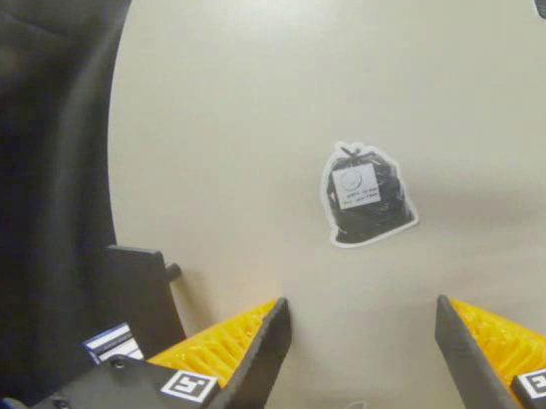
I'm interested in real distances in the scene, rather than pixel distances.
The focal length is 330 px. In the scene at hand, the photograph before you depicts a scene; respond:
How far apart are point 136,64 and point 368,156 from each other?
146 mm

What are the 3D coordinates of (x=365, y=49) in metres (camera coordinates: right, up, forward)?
(0.038, 0.082, 0.129)

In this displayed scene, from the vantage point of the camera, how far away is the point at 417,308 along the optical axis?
0.461 ft

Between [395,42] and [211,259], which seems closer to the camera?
[395,42]

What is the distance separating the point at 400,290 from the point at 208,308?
10.3 centimetres

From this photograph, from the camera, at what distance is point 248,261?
160mm

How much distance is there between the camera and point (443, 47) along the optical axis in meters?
0.12

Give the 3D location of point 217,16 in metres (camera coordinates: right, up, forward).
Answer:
(-0.038, 0.112, 0.148)

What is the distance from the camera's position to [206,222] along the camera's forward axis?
0.16 m

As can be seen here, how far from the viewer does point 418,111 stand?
0.416 ft

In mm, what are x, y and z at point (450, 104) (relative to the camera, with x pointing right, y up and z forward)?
(77, 51, 122)

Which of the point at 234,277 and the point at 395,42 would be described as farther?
the point at 234,277

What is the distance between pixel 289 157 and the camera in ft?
0.48

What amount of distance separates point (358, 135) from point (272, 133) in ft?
0.13

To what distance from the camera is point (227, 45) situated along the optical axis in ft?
0.49

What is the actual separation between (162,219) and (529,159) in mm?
188

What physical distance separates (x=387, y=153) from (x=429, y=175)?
0.88 inches

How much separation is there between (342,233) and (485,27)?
5.36 inches

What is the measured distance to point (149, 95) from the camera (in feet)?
0.54

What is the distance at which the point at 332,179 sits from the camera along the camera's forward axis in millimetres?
142

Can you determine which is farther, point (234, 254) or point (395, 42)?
point (234, 254)
